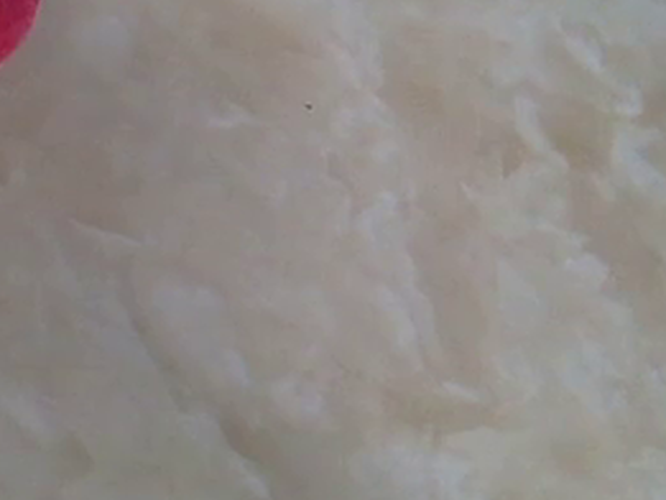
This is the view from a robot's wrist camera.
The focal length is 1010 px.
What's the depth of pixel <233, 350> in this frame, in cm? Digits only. 30.3
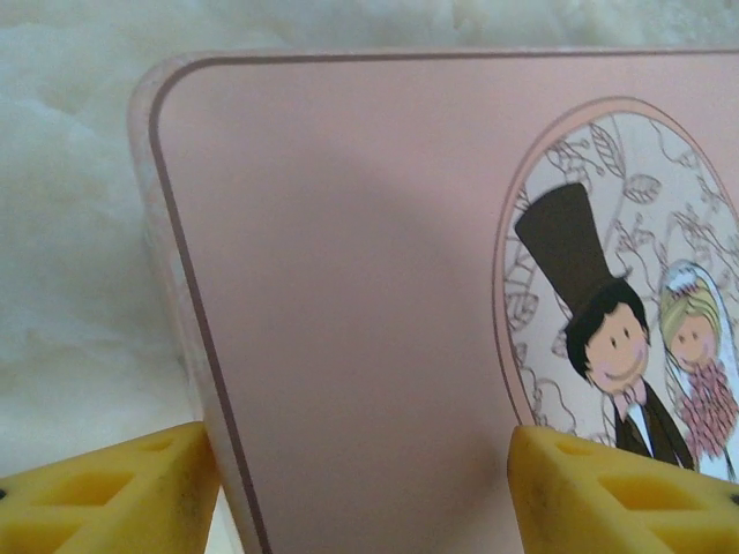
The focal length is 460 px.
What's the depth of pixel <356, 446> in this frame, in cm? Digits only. 8.5
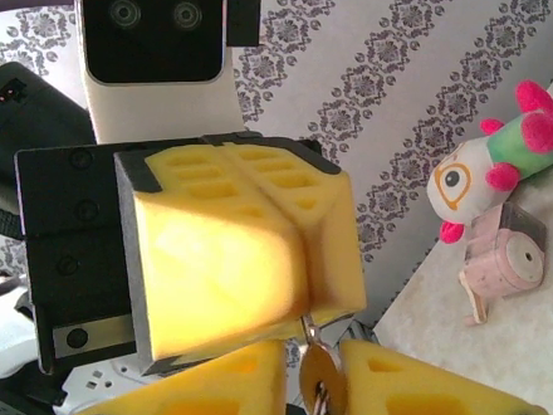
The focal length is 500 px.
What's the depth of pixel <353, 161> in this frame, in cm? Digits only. 72.6
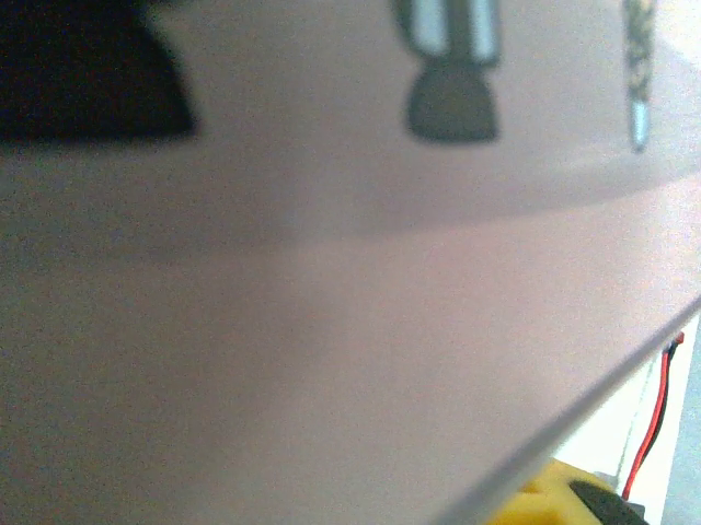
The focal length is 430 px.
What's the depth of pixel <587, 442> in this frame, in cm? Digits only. 26.7
